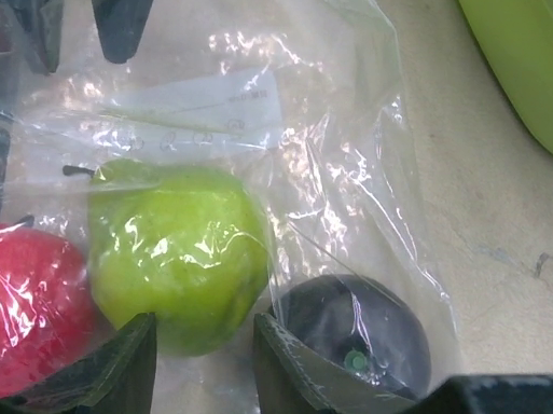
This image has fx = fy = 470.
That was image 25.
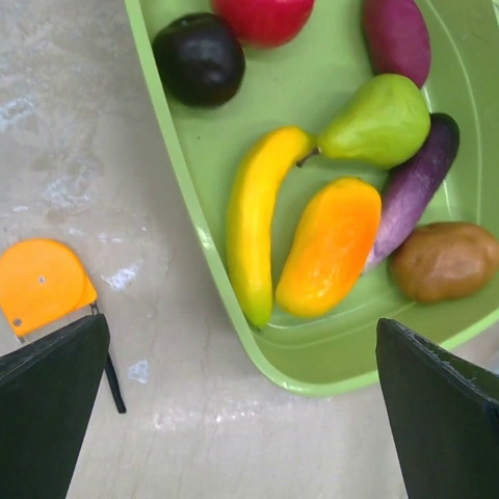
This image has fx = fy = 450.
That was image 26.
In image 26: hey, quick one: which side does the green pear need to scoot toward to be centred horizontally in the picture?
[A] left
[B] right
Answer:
[A] left
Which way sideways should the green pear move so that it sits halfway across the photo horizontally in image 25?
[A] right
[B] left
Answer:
[A] right
